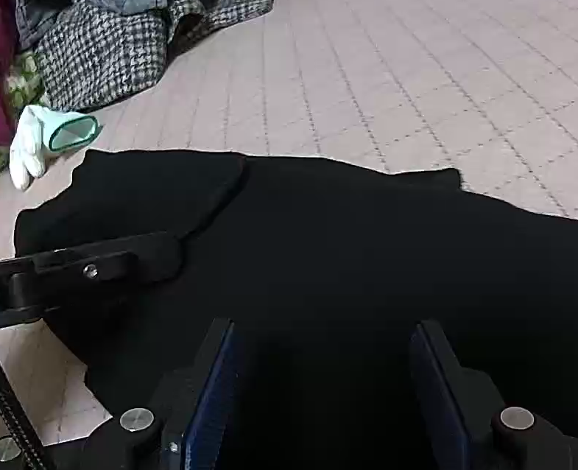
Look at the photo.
Q: How far is the white glove at pixel <43, 144> from where the picture was taken? Roughly is fine. Write numbers in words.
A: forty-five centimetres
Q: how much deeper in the frame is the houndstooth garment at pixel <117, 40> than the spot at <33, 365>
Roughly is fine. Write numbers in words.
A: twenty-six centimetres
Q: Is the spot at <258, 331> nearer to the point the photo was taken from than the spot at <420, 20>?
A: yes
Q: What's the 3D distance the houndstooth garment at pixel <117, 40> to the white glove at pixel <43, 144>? Roughly is fine. Write numbers in words.
A: sixteen centimetres
Q: Determine whether the spot at <411, 191> is positioned at a distance of less than 10 centimetres from the camera.
A: no
Q: For this image, determine the depth of the spot at <323, 261>. Roughly is fine. Write numbers in words.
A: sixteen centimetres
Q: Which is the closer of the two, the spot at <293, 325> or the spot at <96, 460>?
A: the spot at <96, 460>
Q: how far is the spot at <411, 191> from the spot at <293, 325> in real life
Roughly is fine. Write numbers in words.
A: seven centimetres
